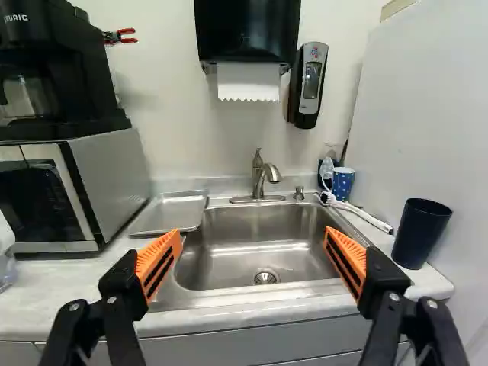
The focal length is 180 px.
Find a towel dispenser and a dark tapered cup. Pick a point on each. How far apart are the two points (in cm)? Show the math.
Towel dispenser: at (248, 31), depth ≈ 50.1 cm
Dark tapered cup: at (421, 232), depth ≈ 41.6 cm
Gap across the image ≈ 67.3 cm
Depth gap = 50.1 − 41.6 = 8.5 cm
Distance = √(gap across the image² + depth gap²) = √(67.3² + 8.5²) = 67.8 cm
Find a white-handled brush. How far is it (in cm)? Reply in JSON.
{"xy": [365, 217], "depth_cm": 66.6}
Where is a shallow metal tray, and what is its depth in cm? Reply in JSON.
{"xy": [171, 213], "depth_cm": 72.5}
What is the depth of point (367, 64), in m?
0.683
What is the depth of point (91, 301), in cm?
38.7
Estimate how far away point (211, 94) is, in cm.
74.4
